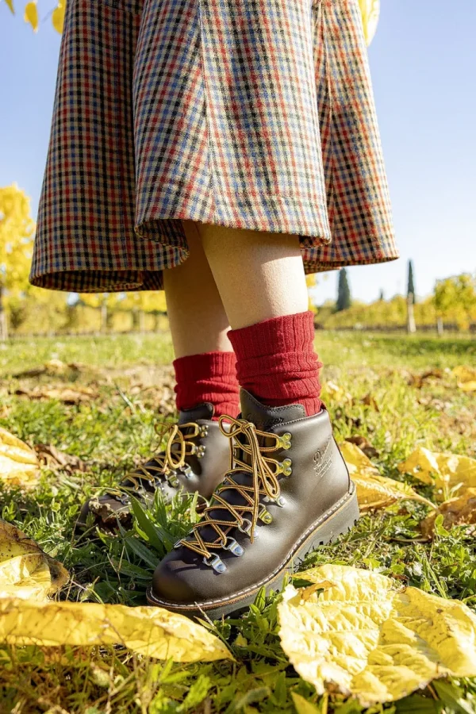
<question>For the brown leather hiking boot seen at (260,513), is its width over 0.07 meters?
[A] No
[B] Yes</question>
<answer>B</answer>
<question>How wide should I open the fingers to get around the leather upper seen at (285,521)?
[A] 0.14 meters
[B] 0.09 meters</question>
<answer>B</answer>
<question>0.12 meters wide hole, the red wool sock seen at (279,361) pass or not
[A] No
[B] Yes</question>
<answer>B</answer>
